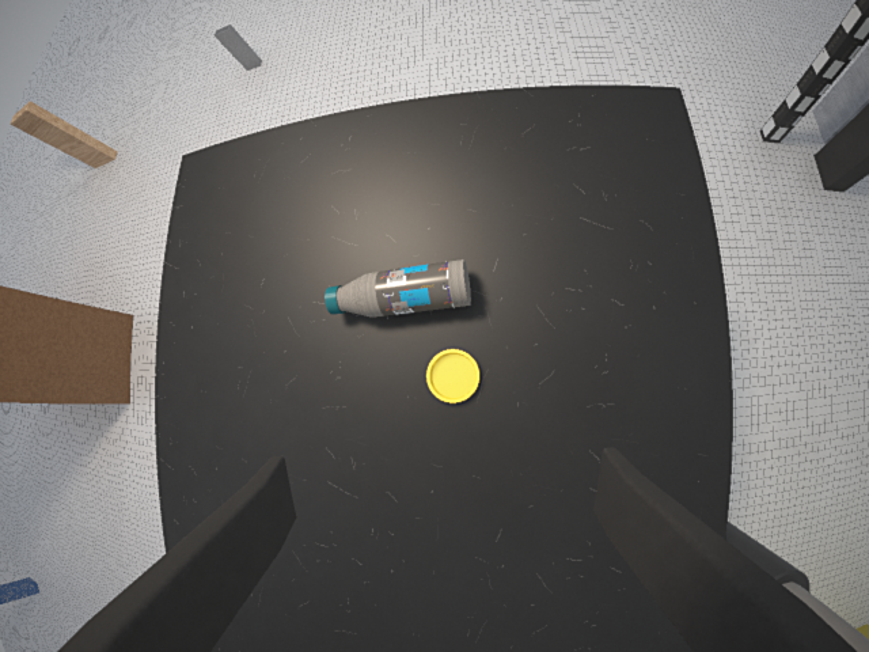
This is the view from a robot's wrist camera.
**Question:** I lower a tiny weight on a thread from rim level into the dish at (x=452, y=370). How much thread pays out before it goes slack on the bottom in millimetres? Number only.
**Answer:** 7

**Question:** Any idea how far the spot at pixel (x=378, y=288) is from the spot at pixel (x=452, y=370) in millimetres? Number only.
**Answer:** 112

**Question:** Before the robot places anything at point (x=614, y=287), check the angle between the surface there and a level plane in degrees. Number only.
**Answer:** 0

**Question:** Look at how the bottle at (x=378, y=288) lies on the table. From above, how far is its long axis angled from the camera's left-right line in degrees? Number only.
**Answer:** 5

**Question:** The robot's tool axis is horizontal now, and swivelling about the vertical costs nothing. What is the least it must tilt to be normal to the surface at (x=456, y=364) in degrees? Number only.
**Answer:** 90

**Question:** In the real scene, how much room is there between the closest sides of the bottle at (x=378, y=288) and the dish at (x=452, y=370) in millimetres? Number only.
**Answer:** 42

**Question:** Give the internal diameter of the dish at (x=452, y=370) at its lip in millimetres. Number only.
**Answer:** 48

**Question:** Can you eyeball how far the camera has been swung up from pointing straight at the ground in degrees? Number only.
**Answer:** 14

